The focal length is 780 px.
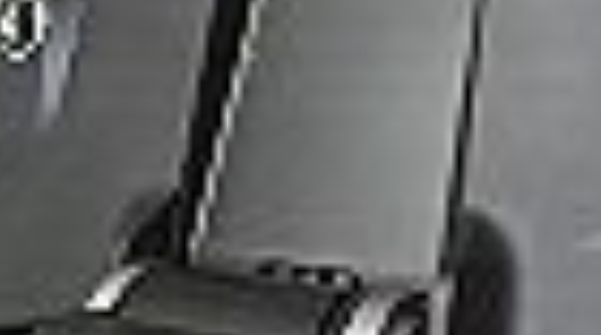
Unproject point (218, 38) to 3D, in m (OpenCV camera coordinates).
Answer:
(-0.059, -0.093, 0.561)

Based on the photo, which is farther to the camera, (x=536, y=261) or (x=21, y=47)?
(x=21, y=47)

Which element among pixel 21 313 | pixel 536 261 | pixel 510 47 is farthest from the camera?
pixel 21 313

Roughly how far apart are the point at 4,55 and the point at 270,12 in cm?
22.3

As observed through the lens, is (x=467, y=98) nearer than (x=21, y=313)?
Yes

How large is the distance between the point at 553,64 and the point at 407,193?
0.374ft

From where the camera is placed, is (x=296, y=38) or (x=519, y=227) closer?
(x=519, y=227)

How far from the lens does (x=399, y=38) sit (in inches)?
21.05

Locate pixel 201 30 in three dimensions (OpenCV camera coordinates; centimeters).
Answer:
(-7.1, -9.8, 55.5)

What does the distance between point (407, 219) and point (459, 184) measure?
0.140 feet

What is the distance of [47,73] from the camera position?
60.2 centimetres

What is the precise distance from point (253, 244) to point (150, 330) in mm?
182

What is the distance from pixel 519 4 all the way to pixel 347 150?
13.9cm

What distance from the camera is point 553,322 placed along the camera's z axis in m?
0.40

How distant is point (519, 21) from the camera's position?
459mm

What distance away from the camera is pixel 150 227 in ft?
1.71

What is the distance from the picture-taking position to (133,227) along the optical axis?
52.7cm

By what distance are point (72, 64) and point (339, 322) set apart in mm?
335

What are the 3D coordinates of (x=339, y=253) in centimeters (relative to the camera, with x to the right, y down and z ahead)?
(2.5, 5.5, 49.3)

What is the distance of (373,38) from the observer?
0.54 m

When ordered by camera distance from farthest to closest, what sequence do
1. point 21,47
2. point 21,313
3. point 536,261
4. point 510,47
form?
1. point 21,47
2. point 21,313
3. point 510,47
4. point 536,261

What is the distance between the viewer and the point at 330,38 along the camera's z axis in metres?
0.56

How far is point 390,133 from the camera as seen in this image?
0.51 m
